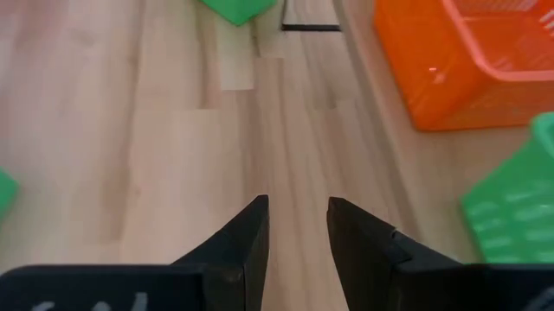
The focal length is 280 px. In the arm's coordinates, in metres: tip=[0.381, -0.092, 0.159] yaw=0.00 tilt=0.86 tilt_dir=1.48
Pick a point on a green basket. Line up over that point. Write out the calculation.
Green basket: pixel (508, 203)
Where the gripper would land: (268, 264)
Error right in the picture: about 0.079 m
Error up in the picture: about 0.000 m
Picture right, in the arm's axes = (cos(yaw), sin(yaw)) = (cos(0.00), sin(0.00)) = (1.000, 0.000)
Picture up, in the arm's axes = (-sin(yaw), cos(yaw)) = (0.000, 1.000)
Move = error right * picture right + error up * picture up = 0.079 * (1.000, 0.000) + 0.000 * (0.000, 1.000) = (0.079, 0.000) m
Target = tip + move = (0.381, -0.092) + (0.079, 0.000) = (0.460, -0.092) m
Length of the move = sqrt(0.079^2 + 0.000^2) = 0.079 m
Lined up already (within 0.02 m)? 0.079 >= 0.02, so no
